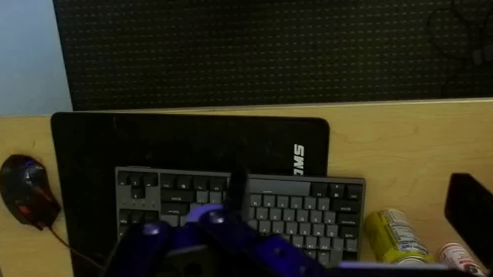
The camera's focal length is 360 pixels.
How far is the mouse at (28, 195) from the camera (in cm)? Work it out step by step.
True size ≈ 12.1 cm
Opposite edges: (12, 154), (42, 230)
Apparent size = √((42 − 12)² + (230 − 154)²) = 82 px
Depth = focal length × true size ÷ apparent size = 360 × 12.1 ÷ 82 = 53.1 cm
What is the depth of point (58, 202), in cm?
55.9
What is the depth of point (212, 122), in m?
0.507
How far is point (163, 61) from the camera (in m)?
1.240
